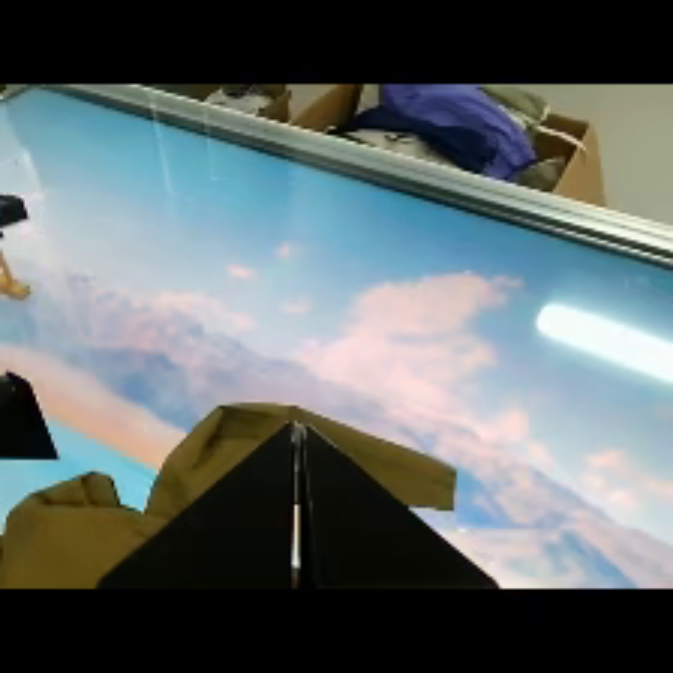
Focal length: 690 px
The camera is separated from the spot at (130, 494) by 65.9 centimeters.
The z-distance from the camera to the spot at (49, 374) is 77.2 centimeters.
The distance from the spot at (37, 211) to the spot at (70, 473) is 47.8 centimeters.
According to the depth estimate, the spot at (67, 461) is 68.7 centimeters from the camera.
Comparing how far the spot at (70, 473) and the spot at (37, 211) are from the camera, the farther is the spot at (37, 211).
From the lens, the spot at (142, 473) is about 67.6 centimeters away.
